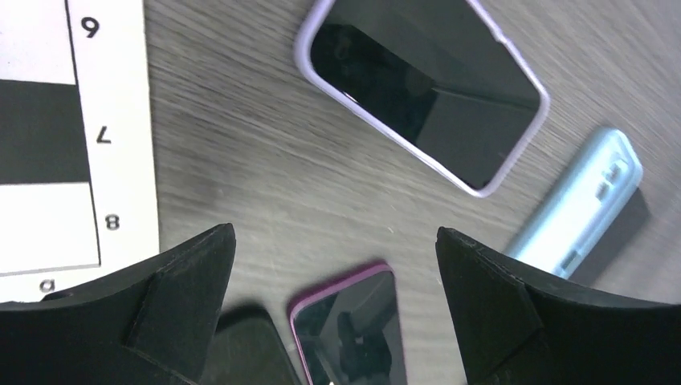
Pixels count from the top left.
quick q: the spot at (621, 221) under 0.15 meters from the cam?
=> No
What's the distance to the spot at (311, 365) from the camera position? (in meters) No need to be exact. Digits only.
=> 0.22
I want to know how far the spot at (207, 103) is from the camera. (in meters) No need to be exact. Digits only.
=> 0.14
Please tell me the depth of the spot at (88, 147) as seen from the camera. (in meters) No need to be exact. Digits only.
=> 0.13
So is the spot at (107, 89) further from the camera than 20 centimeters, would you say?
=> No
